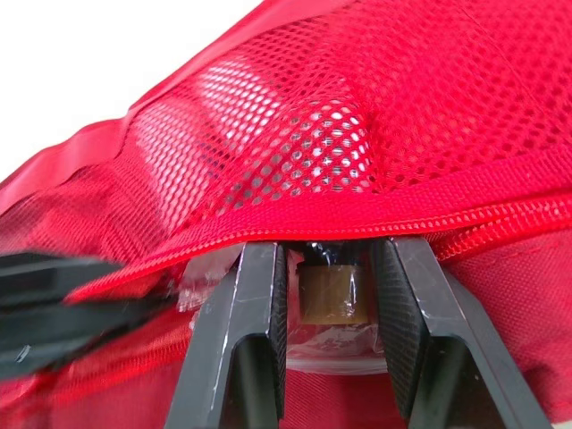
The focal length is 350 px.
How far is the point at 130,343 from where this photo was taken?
119 mm

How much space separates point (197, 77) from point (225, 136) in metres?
0.051

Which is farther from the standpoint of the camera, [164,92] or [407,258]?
[164,92]

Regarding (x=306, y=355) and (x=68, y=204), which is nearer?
(x=306, y=355)

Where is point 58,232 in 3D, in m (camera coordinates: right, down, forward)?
(-0.098, 0.008, 0.147)

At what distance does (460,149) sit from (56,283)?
0.120 m

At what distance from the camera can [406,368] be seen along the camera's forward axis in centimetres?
6.7

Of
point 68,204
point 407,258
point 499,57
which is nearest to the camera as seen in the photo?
point 407,258

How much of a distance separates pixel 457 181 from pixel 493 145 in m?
0.017

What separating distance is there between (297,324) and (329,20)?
113 millimetres

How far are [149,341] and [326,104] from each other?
98 mm

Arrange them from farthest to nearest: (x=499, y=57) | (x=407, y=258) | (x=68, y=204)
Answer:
(x=68, y=204)
(x=499, y=57)
(x=407, y=258)

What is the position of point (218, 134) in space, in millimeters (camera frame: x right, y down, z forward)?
(-26, -30, 130)

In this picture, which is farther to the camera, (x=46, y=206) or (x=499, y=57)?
(x=46, y=206)

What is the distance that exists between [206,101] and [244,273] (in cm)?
10.0

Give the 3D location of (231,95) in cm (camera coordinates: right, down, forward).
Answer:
(-2.2, -4.7, 13.7)

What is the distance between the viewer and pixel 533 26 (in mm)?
98

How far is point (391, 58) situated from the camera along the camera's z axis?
11.0 centimetres

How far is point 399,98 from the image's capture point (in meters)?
0.103

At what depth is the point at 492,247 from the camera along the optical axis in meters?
0.078

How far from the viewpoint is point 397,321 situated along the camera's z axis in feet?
0.225

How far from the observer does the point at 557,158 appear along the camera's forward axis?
0.268 ft

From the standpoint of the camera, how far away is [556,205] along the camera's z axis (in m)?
0.075
